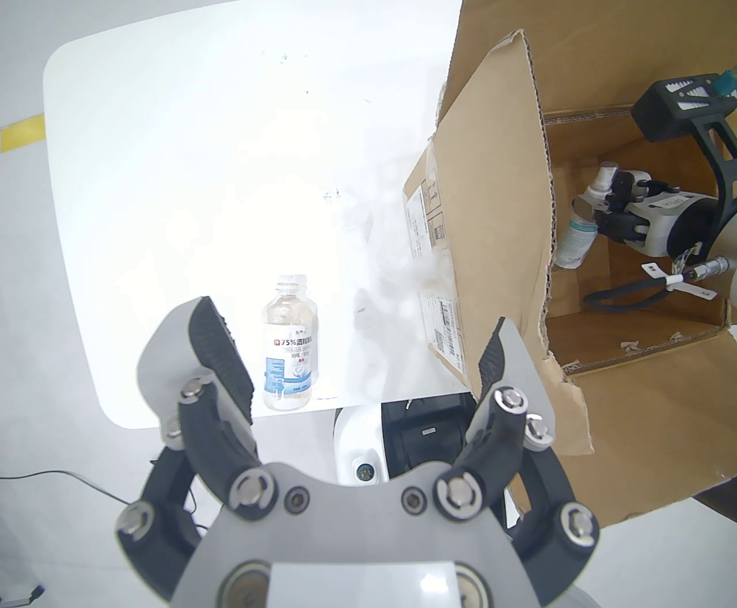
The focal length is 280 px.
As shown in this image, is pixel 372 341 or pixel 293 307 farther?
pixel 372 341

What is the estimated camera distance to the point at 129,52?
345mm

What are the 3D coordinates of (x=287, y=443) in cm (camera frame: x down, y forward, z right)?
(53.6, 107.4, -28.1)

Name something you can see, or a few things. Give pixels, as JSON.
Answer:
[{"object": "clear labelled bottle", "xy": [291, 345]}]

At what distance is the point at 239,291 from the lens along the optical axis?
1.300ft

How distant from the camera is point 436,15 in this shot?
35.3 centimetres

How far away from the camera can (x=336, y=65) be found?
360 mm

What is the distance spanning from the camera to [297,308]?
0.34 m

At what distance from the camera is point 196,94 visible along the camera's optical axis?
358 millimetres

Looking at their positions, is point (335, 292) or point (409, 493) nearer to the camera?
point (409, 493)

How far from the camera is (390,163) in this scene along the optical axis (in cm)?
38.1

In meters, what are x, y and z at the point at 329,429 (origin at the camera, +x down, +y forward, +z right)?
(0.479, 1.069, -0.114)

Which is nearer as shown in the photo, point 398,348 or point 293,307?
point 293,307

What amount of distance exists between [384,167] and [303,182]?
0.12 m

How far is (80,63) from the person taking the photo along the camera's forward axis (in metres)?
0.34

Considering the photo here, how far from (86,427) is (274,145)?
4.497ft

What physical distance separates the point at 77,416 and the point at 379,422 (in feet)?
4.01

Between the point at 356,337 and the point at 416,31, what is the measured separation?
43.8 centimetres
